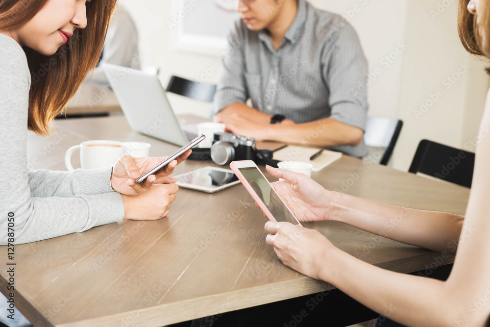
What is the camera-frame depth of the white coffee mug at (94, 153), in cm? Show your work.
Edge pixels: (64, 157), (124, 151)
Actual span across the line of sight ~ 15.3 cm
Span in pixels = sqrt((124 - 64)**2 + (157 - 151)**2) = 60 px
Focal length ~ 430 px
Distance = focal length * actual span / span in pixels = 430 * 15.3 / 60 = 109.7 cm
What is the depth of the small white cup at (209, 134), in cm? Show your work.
Edge pixels: (197, 127), (225, 127)
Actual span across the line of sight ~ 9.9 cm
Span in pixels = 225 - 197 = 28 px
Distance = focal length * actual span / span in pixels = 430 * 9.9 / 28 = 152.0 cm
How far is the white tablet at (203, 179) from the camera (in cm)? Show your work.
Edge pixels: (179, 186), (232, 170)
Actual span across the line of sight ~ 14.9 cm
Span in pixels = sqrt((232 - 179)**2 + (186 - 170)**2) = 55 px
Distance = focal length * actual span / span in pixels = 430 * 14.9 / 55 = 116.5 cm
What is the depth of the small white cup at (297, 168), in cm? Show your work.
Edge pixels: (277, 163), (311, 173)
Actual span across the line of sight ~ 8.8 cm
Span in pixels = sqrt((311 - 277)**2 + (173 - 163)**2) = 35 px
Distance = focal length * actual span / span in pixels = 430 * 8.8 / 35 = 108.1 cm
